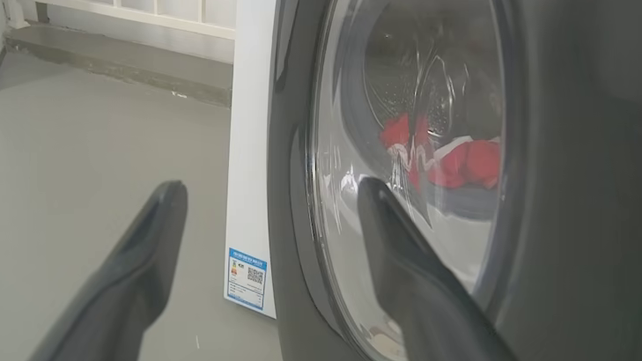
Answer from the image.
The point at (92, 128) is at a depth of 115.3 cm.
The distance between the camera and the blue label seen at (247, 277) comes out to 69.3 cm.
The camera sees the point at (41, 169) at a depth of 97.2 cm.
